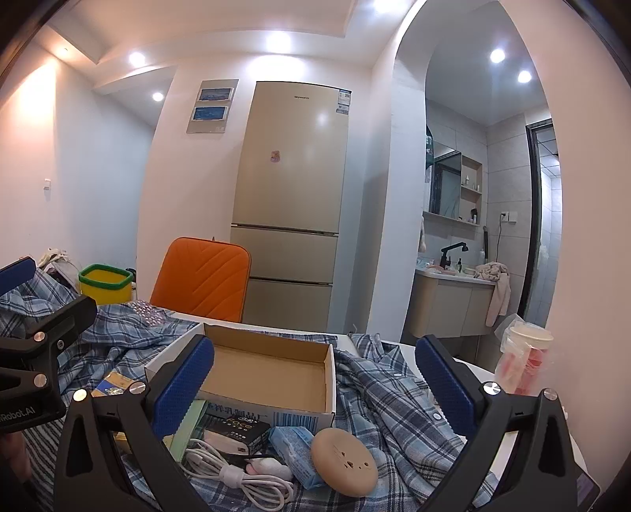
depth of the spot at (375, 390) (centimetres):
28.9
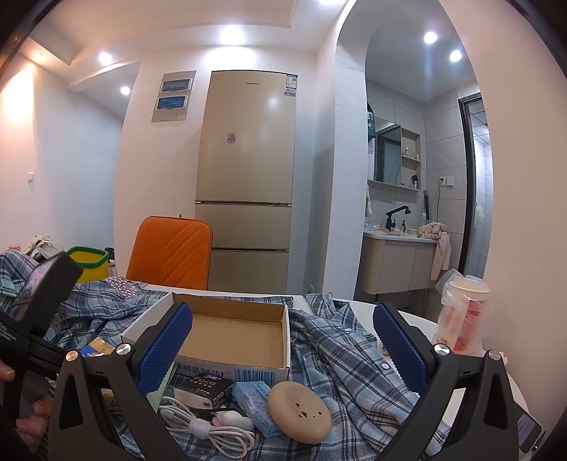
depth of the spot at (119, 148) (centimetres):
137.1
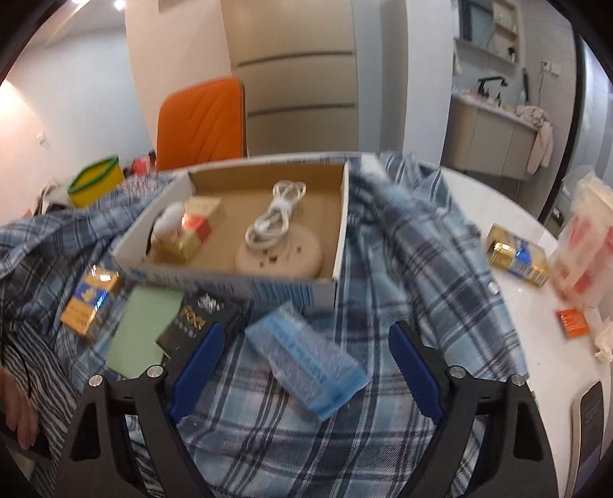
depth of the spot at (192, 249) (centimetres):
23.7
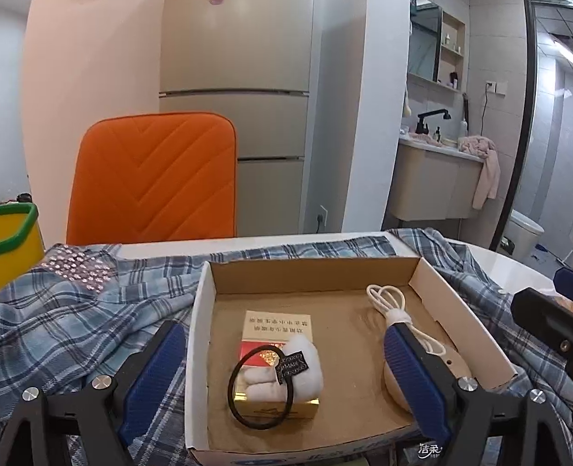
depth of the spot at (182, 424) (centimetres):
15.1
